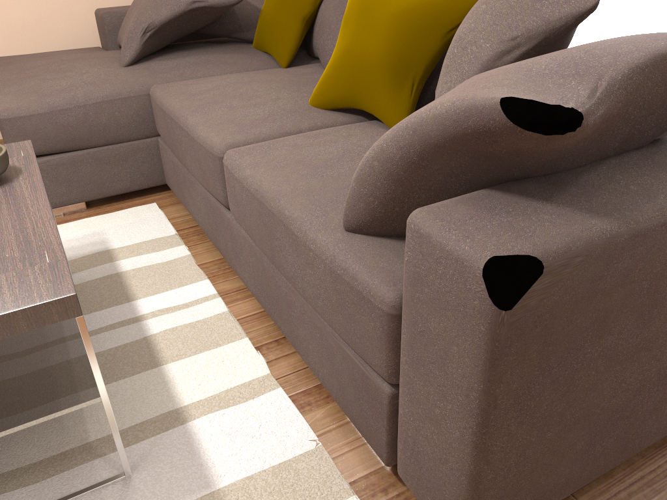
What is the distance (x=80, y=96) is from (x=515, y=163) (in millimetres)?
2183

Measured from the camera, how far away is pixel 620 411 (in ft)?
3.98

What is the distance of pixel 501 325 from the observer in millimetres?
880

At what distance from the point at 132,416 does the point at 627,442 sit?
50.0 inches

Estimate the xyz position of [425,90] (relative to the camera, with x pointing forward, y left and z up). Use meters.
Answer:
(2.09, -0.33, 0.58)

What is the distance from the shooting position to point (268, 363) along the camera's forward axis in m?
1.81

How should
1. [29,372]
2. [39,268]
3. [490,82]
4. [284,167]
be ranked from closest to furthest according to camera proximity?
[490,82], [39,268], [29,372], [284,167]

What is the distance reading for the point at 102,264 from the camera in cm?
234

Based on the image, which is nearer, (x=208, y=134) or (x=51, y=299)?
(x=51, y=299)

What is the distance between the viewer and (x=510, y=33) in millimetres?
1414

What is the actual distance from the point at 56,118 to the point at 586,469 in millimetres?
2425

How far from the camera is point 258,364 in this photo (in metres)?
1.79

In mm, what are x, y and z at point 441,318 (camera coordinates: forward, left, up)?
(992, -185, -117)

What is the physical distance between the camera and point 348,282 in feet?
4.16

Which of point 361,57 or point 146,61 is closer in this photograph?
point 361,57

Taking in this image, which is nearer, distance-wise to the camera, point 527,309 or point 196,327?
point 527,309

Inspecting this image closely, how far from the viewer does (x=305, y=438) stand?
1.54m

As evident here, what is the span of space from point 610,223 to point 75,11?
375cm

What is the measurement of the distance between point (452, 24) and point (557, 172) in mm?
920

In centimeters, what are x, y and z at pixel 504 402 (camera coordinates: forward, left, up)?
(97, -29, -26)

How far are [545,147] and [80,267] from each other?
1959 mm

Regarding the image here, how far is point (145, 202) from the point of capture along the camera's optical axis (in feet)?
9.41

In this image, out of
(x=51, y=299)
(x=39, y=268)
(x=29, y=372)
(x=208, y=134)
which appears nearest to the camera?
(x=51, y=299)
